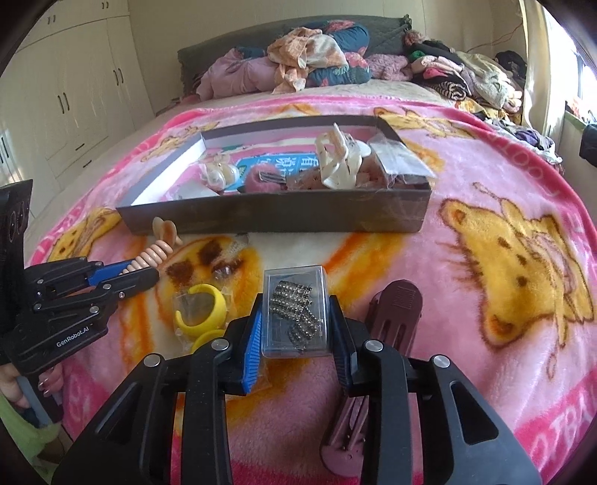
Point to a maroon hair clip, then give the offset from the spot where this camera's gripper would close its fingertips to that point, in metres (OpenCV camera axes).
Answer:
[391,316], offset (0.048, 0.001, -0.022)

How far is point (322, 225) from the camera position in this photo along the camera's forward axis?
175mm

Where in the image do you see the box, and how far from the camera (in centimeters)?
[276,219], 17.5 centimeters

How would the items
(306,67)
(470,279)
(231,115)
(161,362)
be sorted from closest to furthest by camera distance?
(161,362) → (470,279) → (231,115) → (306,67)

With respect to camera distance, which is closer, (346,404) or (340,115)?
(346,404)

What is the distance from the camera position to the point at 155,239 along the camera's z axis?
204mm

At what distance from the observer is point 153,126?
102.0 cm

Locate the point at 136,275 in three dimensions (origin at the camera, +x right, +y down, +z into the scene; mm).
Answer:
(-122, 23, 143)

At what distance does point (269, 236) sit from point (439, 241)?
0.137m

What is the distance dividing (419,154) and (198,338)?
321 millimetres

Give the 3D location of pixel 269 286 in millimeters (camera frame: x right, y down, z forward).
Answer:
(-13, 20, 110)

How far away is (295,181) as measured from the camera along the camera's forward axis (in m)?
0.192

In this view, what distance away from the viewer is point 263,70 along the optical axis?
94.8 centimetres

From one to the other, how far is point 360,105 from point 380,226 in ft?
1.647

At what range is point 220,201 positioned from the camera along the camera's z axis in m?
0.167

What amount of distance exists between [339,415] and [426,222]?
0.525ft

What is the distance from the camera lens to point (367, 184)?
0.517 feet

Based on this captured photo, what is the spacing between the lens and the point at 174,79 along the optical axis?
1.818 meters

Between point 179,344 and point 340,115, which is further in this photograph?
point 340,115
